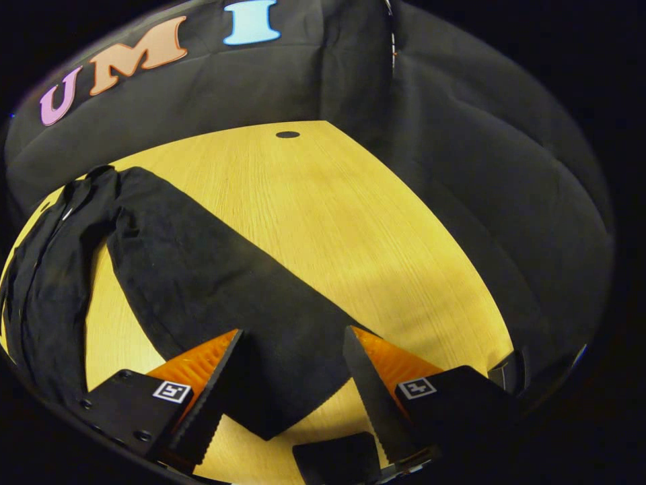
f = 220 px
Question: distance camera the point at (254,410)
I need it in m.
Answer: 0.100 metres

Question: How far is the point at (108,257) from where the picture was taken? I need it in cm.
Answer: 18.0 centimetres

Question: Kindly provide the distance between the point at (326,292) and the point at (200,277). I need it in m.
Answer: 0.113 metres

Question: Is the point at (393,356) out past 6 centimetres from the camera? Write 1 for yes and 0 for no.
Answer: 1

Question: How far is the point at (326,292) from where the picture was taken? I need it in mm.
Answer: 185 millimetres

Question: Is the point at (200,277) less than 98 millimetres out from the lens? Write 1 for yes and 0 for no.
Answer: 0

